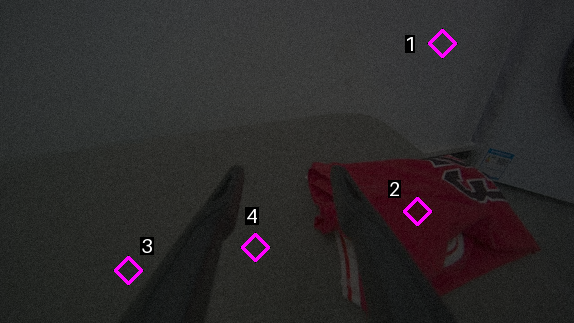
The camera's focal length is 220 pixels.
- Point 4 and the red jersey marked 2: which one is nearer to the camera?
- the red jersey marked 2
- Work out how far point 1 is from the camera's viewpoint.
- about 59.1 centimetres
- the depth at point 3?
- about 20.2 centimetres
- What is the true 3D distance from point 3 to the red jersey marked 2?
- about 27.1 centimetres
